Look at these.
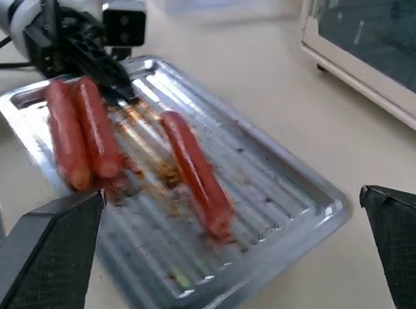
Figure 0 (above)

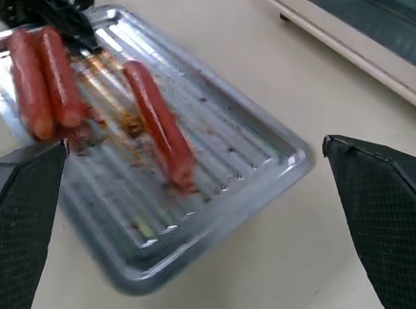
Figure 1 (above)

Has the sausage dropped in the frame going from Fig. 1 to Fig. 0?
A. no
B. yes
B.
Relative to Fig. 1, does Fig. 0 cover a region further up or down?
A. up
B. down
A.
